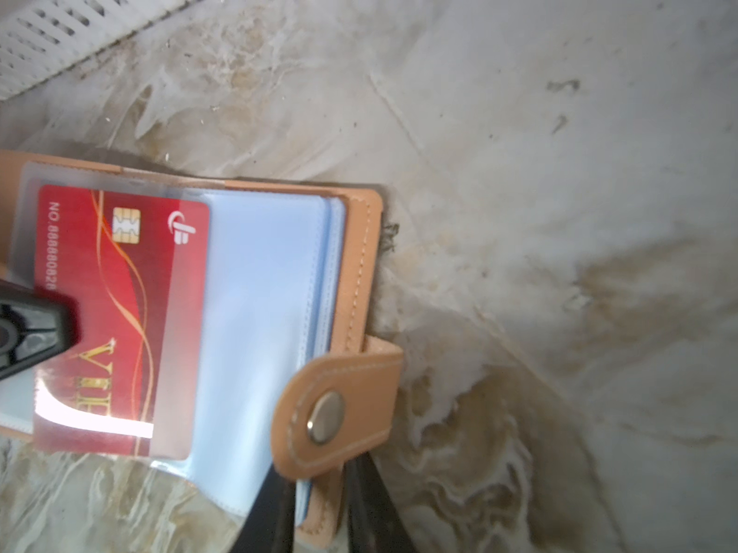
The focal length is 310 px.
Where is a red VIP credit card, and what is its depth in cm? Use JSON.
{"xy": [120, 246], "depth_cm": 10.9}
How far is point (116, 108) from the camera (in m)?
0.138
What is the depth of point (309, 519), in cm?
9.8
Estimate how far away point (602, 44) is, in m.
0.080
